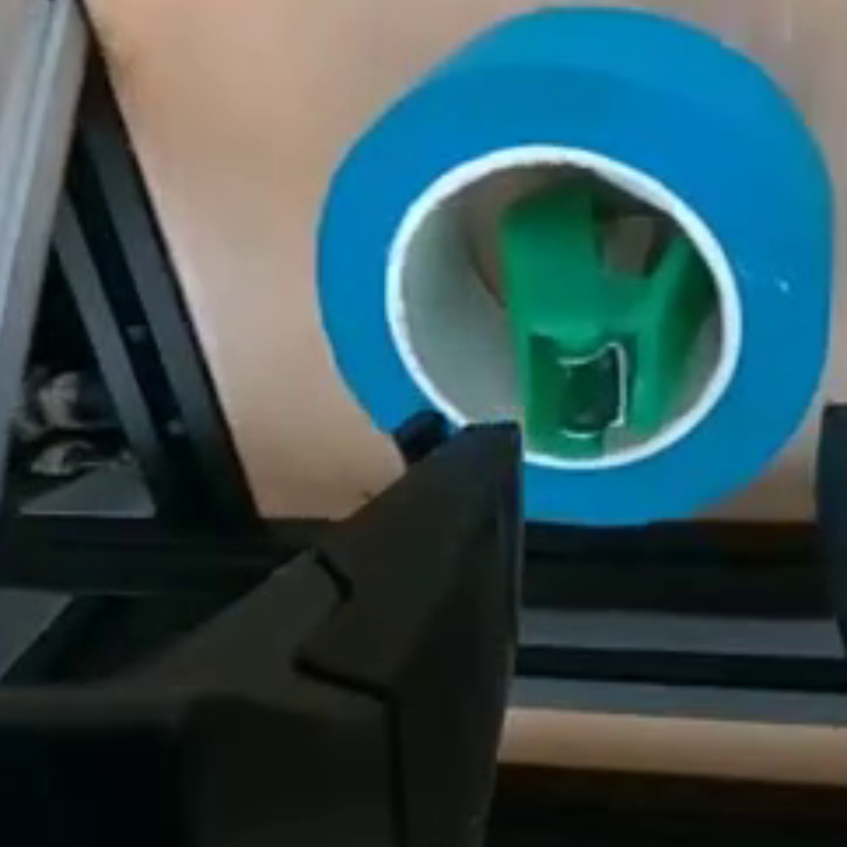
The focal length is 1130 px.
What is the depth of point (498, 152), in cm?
12.0
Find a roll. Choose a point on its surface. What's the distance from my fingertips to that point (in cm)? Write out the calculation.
Where the fingertips would meet: pixel (667, 454), depth ≈ 10.9 cm
Roll: pixel (596, 96), depth ≈ 11.8 cm
Ahead = object depth − fingertip depth = 11.8 − 10.9 = 0.9 cm
Right of the fingertips ≈ -0.6 cm
Down from the fingertips ≈ -3.6 cm
Total distance = √(ahead² + right² + down²) = √(0.9² + (-0.6)² + (-3.6)²) = 3.8 cm
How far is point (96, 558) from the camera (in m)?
0.18
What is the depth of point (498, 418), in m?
0.14
